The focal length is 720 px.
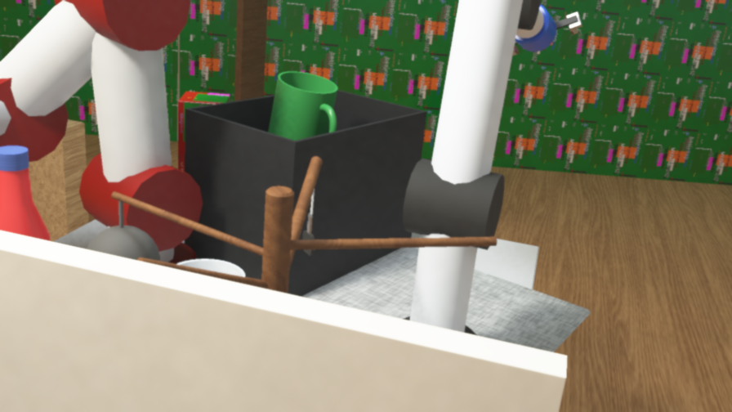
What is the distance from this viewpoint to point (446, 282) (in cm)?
77.2

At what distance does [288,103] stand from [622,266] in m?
2.107

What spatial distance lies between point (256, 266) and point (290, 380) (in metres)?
0.599

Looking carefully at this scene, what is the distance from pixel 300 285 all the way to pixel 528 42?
19.03 inches

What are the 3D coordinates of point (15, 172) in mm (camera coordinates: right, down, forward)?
(-341, -32, 698)

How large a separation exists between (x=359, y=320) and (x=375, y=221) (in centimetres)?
70.8

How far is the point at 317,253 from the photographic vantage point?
96.6cm

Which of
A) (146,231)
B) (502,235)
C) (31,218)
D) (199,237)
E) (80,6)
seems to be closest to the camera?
(31,218)

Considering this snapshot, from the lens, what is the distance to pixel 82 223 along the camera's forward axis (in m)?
2.213

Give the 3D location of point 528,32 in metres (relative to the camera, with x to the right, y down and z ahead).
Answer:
(0.231, -0.247, 1.019)

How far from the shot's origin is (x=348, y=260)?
3.393ft

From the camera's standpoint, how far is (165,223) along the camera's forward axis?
0.899 meters

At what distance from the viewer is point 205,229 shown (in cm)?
60.7

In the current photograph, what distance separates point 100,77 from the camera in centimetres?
83.2

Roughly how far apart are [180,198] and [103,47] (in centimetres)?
20.3

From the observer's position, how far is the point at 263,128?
1100 mm

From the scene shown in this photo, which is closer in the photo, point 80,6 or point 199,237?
point 80,6

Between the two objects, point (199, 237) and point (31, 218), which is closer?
point (31, 218)

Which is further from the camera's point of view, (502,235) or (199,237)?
(502,235)

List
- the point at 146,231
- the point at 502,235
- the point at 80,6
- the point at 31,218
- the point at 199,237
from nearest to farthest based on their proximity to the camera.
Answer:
the point at 31,218
the point at 80,6
the point at 146,231
the point at 199,237
the point at 502,235

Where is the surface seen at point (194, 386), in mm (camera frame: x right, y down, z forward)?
(-92, 97, 386)

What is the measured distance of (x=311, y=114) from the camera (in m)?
0.995

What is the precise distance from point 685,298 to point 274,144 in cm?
209.7
